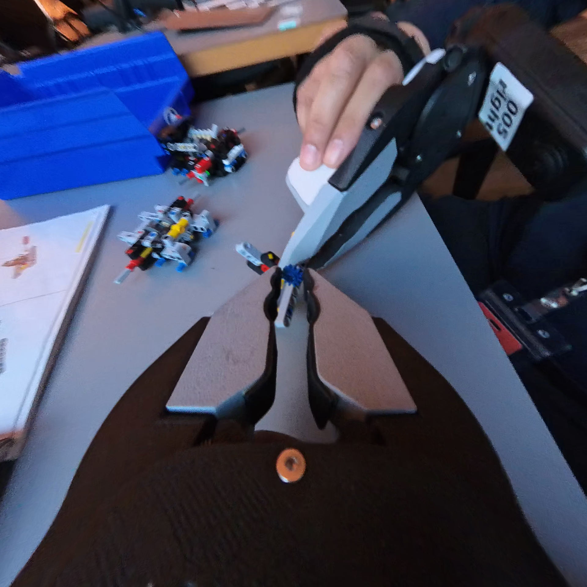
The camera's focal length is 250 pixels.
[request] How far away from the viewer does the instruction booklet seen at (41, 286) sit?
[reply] 0.248m
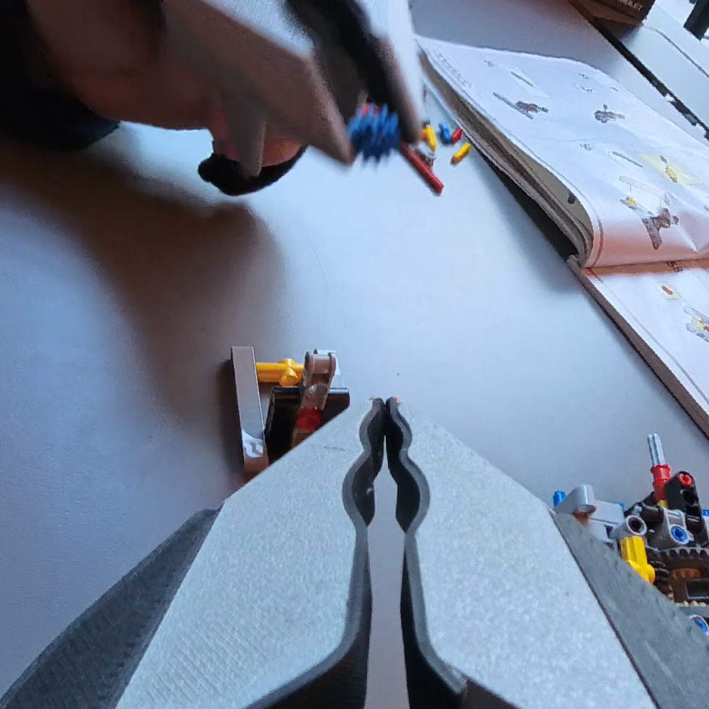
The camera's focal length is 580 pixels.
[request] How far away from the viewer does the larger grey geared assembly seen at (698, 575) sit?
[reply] 0.181m
